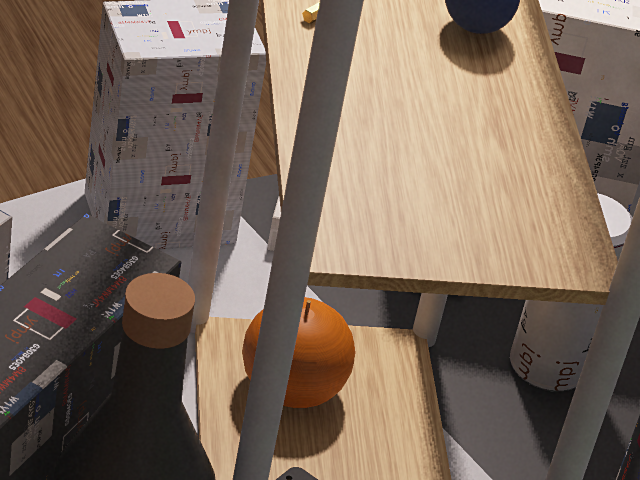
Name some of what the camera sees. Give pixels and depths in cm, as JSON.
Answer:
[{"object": "box", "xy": [163, 118], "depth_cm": 122.9}]

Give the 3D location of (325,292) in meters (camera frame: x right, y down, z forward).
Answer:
(0.004, 0.036, 1.298)

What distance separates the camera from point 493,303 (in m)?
1.317

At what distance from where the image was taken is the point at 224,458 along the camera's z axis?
114.9 centimetres

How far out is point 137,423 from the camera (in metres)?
0.841

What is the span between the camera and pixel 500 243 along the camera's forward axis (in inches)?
34.24

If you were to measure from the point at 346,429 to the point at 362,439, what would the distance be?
0.012 m

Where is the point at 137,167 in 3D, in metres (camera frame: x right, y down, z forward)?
(-0.121, -0.048, 1.249)

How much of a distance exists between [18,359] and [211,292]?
1.150ft

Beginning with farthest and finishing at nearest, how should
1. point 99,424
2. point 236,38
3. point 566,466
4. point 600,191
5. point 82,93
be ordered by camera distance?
point 82,93 → point 600,191 → point 236,38 → point 566,466 → point 99,424

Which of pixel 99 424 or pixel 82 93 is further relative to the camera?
pixel 82 93

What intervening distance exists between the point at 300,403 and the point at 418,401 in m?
0.089

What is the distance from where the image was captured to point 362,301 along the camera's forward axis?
4.256 ft

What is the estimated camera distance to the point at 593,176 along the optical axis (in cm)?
128.2

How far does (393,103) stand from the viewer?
94.3 cm

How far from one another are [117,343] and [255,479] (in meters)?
0.097

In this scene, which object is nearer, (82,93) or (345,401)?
(345,401)

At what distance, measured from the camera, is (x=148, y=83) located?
3.960ft
